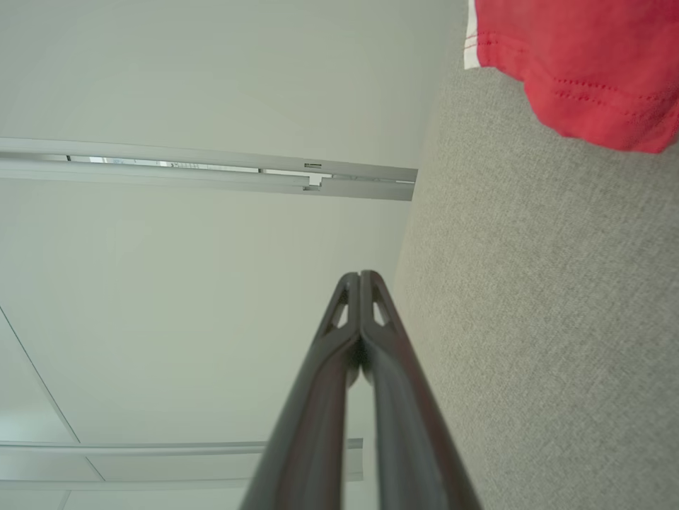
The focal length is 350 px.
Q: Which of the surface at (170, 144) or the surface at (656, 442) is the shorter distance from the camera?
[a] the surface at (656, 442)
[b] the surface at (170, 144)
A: [a]
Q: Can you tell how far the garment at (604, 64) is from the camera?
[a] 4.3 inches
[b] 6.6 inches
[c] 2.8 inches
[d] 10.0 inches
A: [a]
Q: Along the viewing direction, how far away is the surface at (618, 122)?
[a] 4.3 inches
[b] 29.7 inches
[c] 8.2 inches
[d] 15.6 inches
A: [a]
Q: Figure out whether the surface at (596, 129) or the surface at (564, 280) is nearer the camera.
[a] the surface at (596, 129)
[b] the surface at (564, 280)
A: [a]
